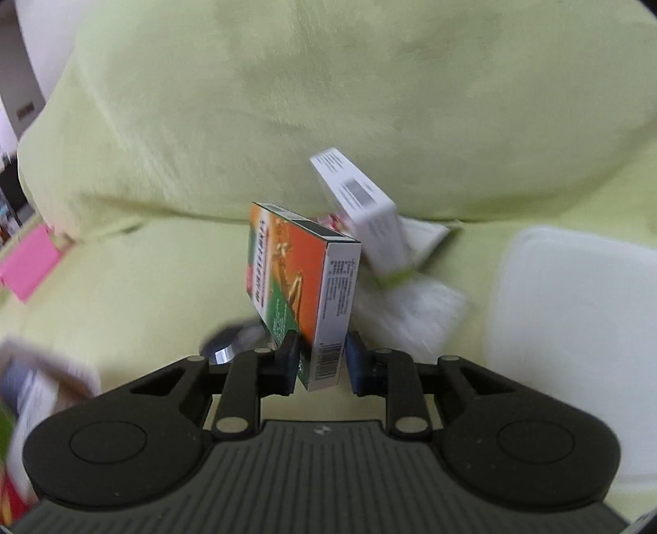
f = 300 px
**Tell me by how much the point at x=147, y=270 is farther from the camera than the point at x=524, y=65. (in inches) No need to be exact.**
10

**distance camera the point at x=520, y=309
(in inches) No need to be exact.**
7

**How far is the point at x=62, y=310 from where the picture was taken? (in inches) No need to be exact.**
16

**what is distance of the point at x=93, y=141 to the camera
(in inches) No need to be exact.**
17

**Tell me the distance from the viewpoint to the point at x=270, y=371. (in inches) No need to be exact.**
4

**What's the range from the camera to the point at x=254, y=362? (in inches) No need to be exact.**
4

